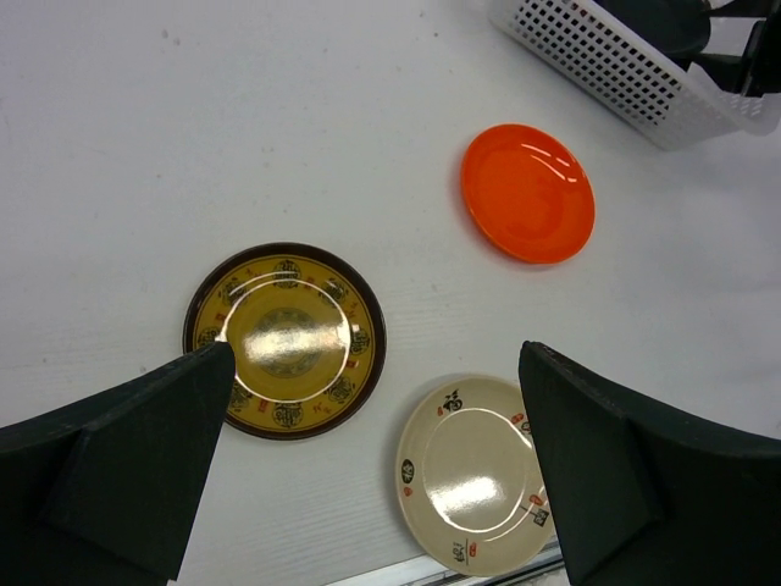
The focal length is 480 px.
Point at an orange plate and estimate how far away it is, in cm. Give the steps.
Pixel: (527, 192)
Endpoints: (479, 133), (574, 254)
Size in pixels = √((574 - 479)² + (254 - 133)²) = 154 px
Actual size ≈ 14.9 cm
Depth = focal length × actual size / size in pixels = 480 × 14.9 / 154 = 46.4 cm
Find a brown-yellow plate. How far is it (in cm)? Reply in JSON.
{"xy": [284, 338], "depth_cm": 36.4}
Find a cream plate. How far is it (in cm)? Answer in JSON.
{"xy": [476, 470], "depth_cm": 38.3}
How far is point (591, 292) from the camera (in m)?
0.471
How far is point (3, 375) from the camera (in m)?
0.305
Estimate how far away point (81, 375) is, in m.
0.318
